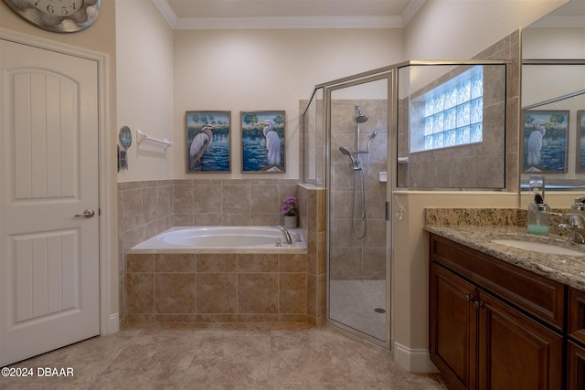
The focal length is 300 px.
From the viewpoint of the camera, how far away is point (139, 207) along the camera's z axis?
2.72 metres

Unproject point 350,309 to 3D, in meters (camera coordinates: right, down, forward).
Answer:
(0.47, 0.93, 2.46)

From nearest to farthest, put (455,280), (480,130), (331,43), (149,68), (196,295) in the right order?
(455,280) → (480,130) → (196,295) → (149,68) → (331,43)

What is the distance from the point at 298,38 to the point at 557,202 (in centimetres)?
305

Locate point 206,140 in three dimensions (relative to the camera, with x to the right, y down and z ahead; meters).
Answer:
(-1.03, -0.65, 3.62)

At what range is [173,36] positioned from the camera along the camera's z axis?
141 inches

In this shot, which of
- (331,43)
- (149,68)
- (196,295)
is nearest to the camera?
(196,295)

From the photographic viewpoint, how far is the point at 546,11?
5.44 ft

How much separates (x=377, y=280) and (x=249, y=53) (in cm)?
291

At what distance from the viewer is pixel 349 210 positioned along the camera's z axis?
8.18 ft

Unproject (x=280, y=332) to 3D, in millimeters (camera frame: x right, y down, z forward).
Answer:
(-96, 1068, 2352)

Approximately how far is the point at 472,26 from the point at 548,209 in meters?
1.53

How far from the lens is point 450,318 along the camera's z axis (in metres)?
1.63

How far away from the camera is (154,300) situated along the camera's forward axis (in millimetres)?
2490

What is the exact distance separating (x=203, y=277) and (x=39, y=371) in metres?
1.12

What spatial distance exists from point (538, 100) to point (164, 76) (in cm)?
333

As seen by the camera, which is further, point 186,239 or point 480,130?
point 186,239

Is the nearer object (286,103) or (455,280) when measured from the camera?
(455,280)

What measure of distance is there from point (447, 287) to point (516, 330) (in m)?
0.52

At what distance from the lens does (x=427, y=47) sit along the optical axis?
3.01 meters

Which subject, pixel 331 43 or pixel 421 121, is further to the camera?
pixel 331 43

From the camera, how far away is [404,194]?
190cm

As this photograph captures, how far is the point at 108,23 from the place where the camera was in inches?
90.1
